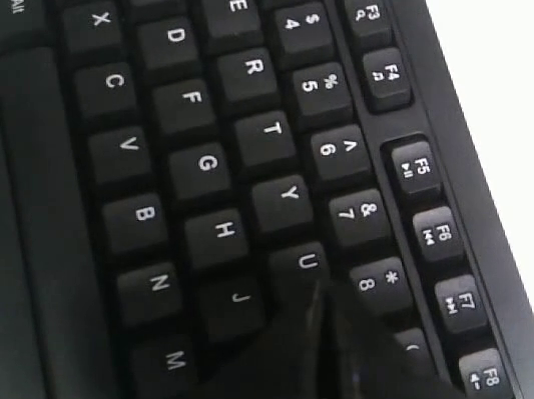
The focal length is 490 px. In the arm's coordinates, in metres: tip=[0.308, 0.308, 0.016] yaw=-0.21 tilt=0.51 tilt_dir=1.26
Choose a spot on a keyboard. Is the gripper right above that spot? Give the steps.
Keyboard: pixel (221, 144)
Spot straight below the gripper: (322, 335)
Error right in the image ≈ -0.028 m
Error up in the image ≈ 0.051 m
Image right, in the arm's axes = (cos(yaw), sin(yaw)) = (cos(-0.21), sin(-0.21)) = (0.978, -0.208)
Image up, in the arm's axes = (-sin(yaw), cos(yaw)) = (0.208, 0.978)
Move = error right * image right + error up * image up = -0.028 * (0.978, -0.208) + 0.051 * (0.208, 0.978) = (-0.017, 0.056) m
New position = tip + move = (0.308, 0.308) + (-0.017, 0.056) = (0.291, 0.364) m
Length of the move = sqrt((-0.017)^2 + 0.056^2) = 0.059 m
Lined up (within 0.02 m)? 0.059 >= 0.02, so no
